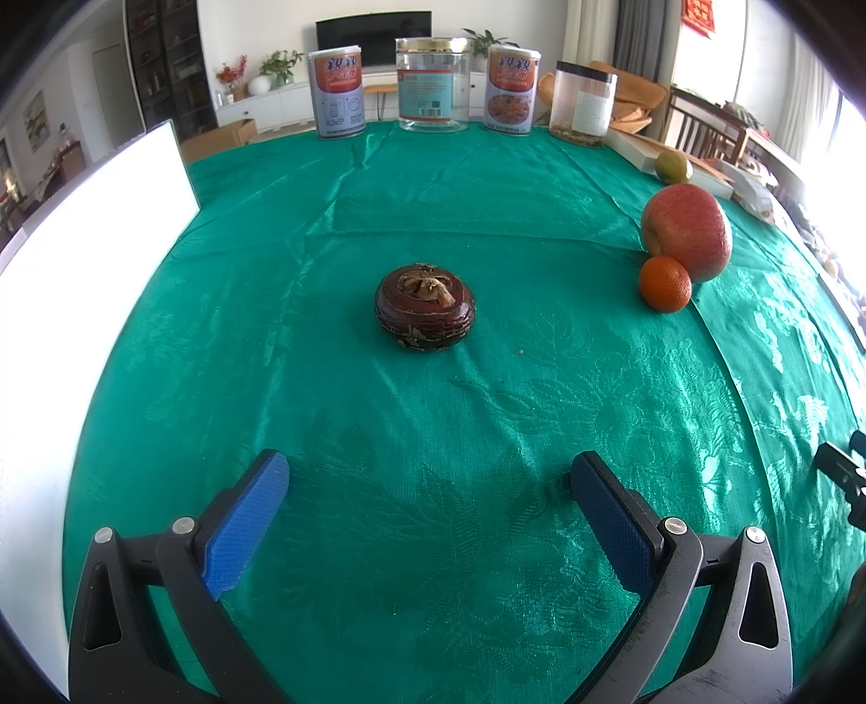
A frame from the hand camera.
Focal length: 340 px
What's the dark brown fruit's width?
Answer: 4.3 centimeters
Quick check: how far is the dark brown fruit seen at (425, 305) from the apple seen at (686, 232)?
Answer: 16.0 centimeters
